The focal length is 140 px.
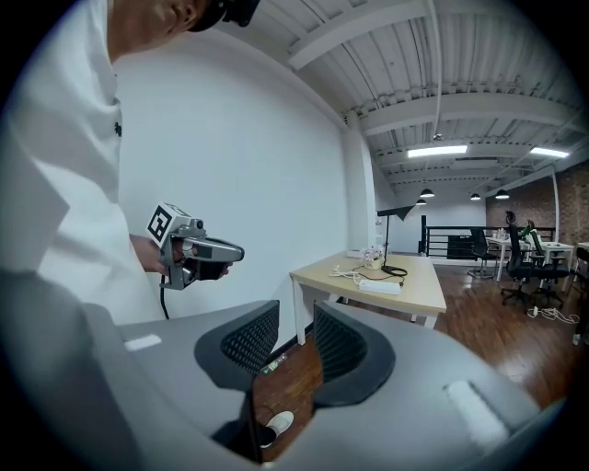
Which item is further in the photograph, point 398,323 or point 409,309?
point 409,309

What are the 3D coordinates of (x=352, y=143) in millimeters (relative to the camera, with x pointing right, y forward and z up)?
(855, 1783, 1372)

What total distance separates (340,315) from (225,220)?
2.477 ft

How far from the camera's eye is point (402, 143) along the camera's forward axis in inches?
97.50

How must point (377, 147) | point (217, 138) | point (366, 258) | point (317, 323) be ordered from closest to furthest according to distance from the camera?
point (317, 323) < point (217, 138) < point (366, 258) < point (377, 147)

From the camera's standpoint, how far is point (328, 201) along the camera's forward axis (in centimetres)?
145.0

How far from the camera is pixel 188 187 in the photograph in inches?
21.72

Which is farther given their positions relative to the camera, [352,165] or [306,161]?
[352,165]

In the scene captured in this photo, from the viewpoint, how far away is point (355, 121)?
171.4 centimetres

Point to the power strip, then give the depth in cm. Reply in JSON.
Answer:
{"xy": [379, 287], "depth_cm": 64.3}

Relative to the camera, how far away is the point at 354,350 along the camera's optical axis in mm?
60

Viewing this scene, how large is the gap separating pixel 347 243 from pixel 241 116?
179.2 cm

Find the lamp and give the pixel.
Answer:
(386,244)

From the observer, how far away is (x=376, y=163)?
3.492 metres

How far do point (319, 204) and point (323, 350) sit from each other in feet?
4.355

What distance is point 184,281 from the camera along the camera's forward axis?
21.7cm

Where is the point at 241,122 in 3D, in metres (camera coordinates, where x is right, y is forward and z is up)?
(-0.351, 0.720, 0.719)

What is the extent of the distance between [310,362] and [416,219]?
554.8 centimetres

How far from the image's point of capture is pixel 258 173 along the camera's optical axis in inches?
32.98
